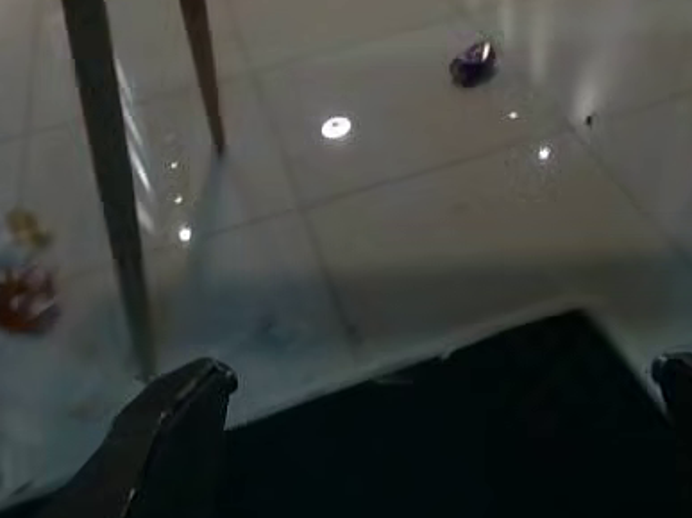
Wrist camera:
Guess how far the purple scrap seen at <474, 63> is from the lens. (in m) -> 1.492 meters
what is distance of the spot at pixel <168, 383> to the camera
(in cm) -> 10.3 centimeters
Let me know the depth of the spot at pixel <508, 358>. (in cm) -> 100.7 centimeters
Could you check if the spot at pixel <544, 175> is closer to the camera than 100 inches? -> yes
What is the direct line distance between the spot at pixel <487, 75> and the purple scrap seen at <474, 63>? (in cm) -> 3.9 centimeters
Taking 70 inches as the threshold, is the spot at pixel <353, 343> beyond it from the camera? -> no
